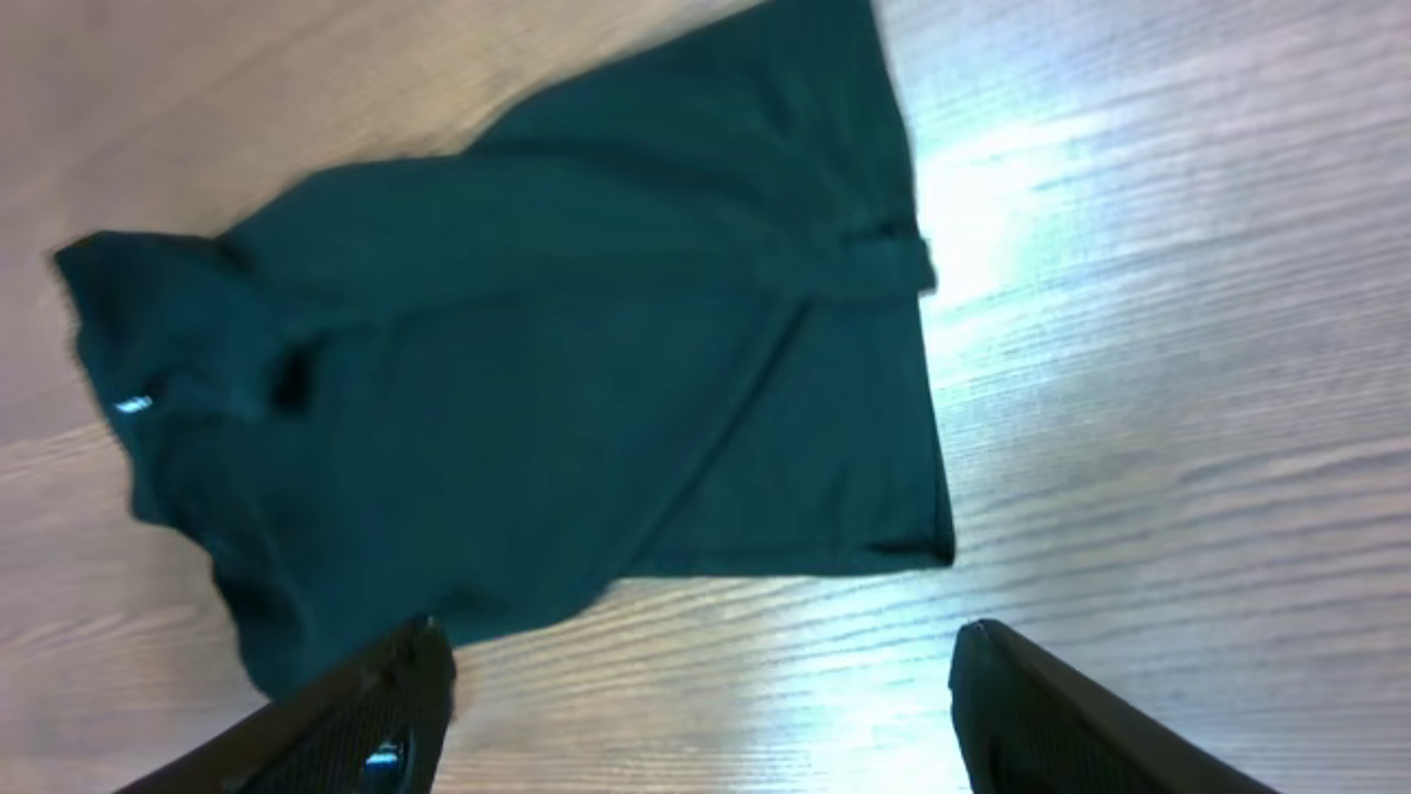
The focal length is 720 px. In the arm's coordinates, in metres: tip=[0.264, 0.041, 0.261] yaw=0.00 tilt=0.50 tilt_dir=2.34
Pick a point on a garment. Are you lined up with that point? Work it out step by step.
Garment: at (525, 373)
Where the gripper would land: (901, 428)
Offset right in the image ~ -0.215 m
Offset up in the image ~ 0.021 m
Image right, in the arm's axes = (cos(yaw), sin(yaw)) = (cos(0.00), sin(0.00)) = (1.000, 0.000)
Image up, in the arm's axes = (-sin(yaw), cos(yaw)) = (0.000, 1.000)
Move = offset right * image right + offset up * image up = -0.215 * (1.000, 0.000) + 0.021 * (0.000, 1.000) = (-0.215, 0.021) m
Goal = tip + move = (0.264, 0.041) + (-0.215, 0.021) = (0.049, 0.062) m
Length of the move = sqrt((-0.215)**2 + 0.021**2) = 0.216 m
Lined up (within 0.02 m)? 0.216 >= 0.02, so no
